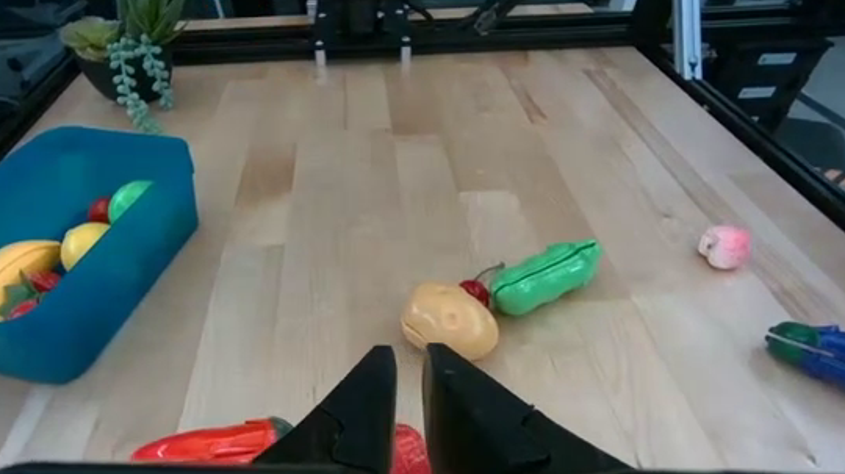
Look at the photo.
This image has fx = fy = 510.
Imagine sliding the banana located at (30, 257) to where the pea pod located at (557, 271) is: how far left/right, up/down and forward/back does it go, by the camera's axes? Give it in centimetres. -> right 34.6 cm / down 1.0 cm / back 2.4 cm
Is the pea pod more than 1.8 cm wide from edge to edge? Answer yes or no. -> yes
